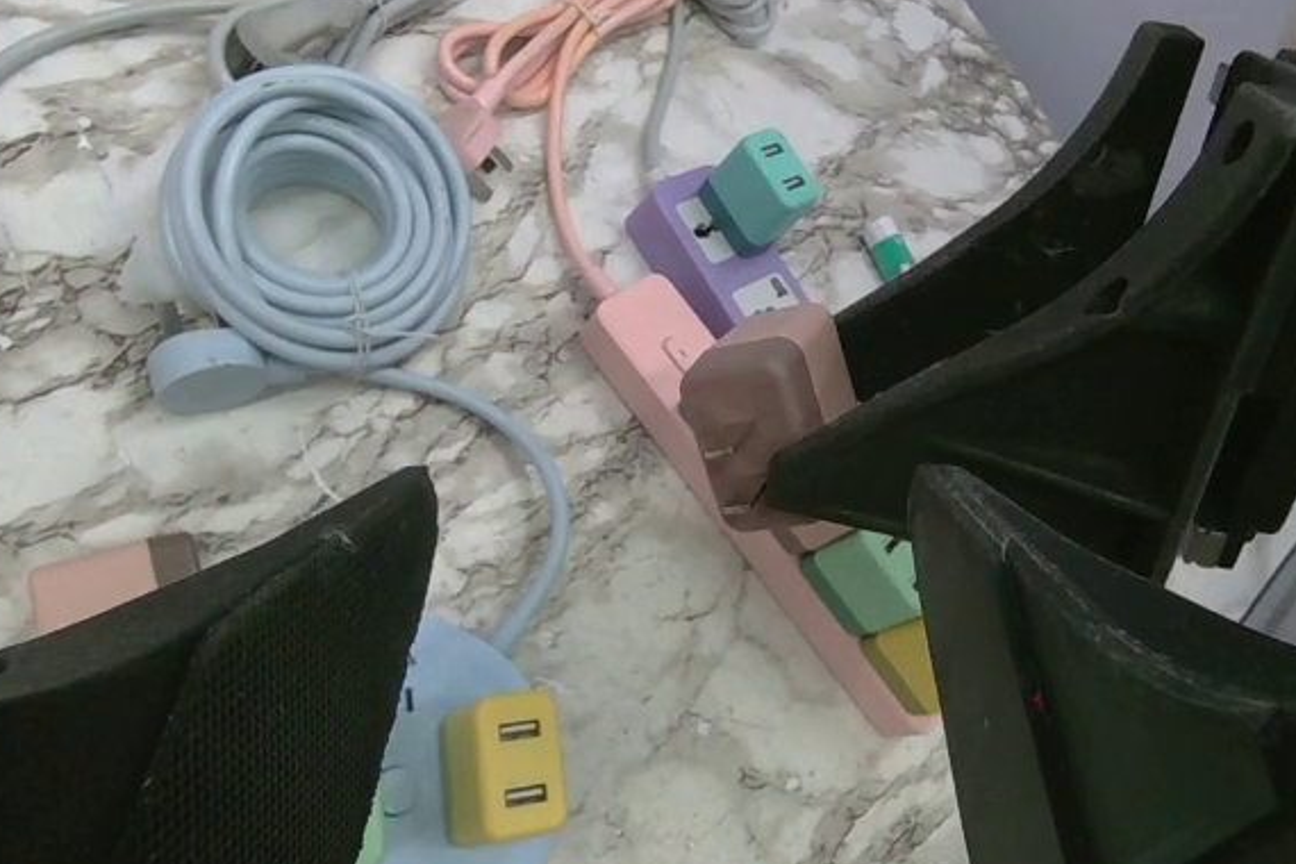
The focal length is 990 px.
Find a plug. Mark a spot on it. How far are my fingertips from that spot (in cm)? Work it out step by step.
Where the fingertips would meet: at (672, 487), depth ≈ 14.9 cm
Plug: at (501, 733), depth ≈ 28.6 cm
Forward = object depth - fingertip depth = 28.6 - 14.9 = 13.7 cm
Right of the fingertips ≈ -5.7 cm
Down from the fingertips ≈ 8.9 cm
Total distance = √(forward² + right² + down²) = √(13.7² + (-5.7)² + 8.9²) = 17.3 cm
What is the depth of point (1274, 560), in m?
0.629
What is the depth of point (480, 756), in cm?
27.9
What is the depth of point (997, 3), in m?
0.758
